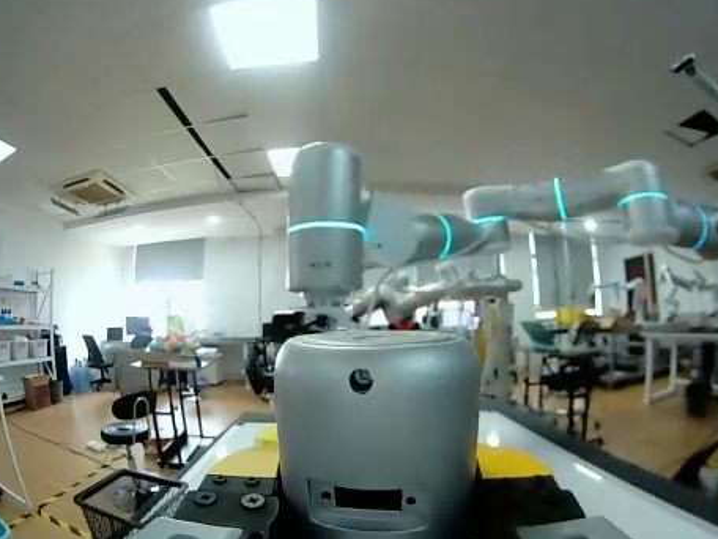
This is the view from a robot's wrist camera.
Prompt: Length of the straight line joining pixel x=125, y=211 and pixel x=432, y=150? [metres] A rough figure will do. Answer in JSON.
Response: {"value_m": 4.1}

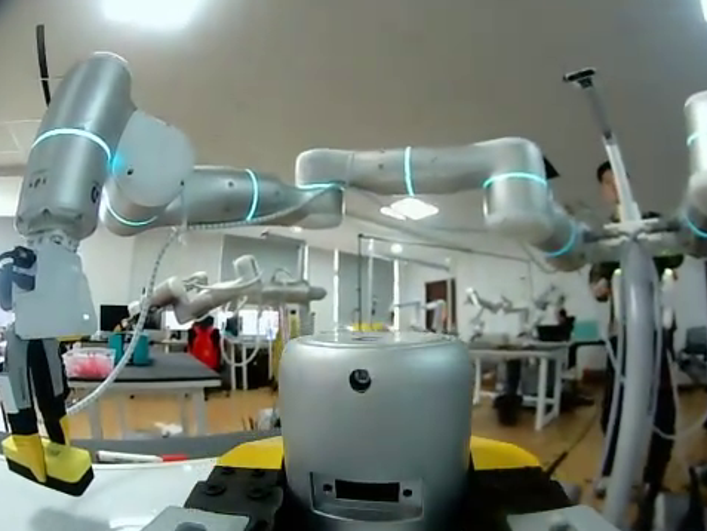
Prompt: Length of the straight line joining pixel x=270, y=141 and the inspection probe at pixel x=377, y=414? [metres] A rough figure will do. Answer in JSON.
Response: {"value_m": 3.1}

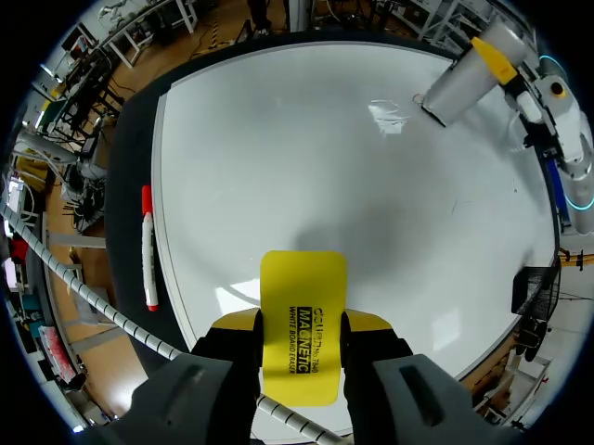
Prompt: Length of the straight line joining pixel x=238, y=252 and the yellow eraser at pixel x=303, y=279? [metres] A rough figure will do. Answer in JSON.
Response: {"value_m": 0.1}

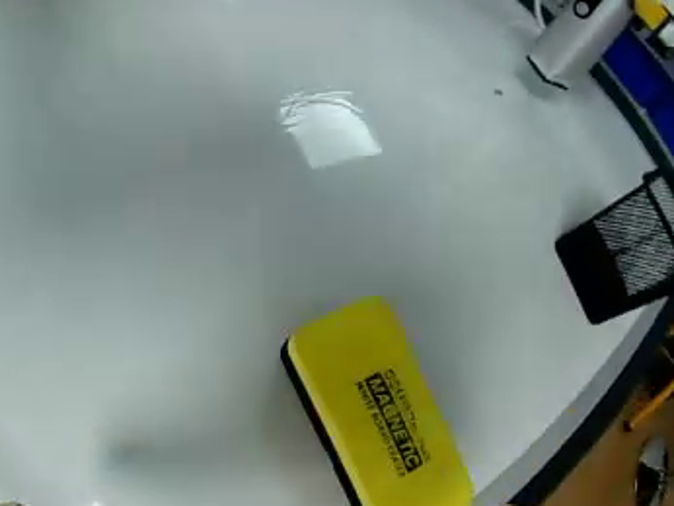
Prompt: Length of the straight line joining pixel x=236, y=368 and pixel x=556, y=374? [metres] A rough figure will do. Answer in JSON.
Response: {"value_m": 0.2}

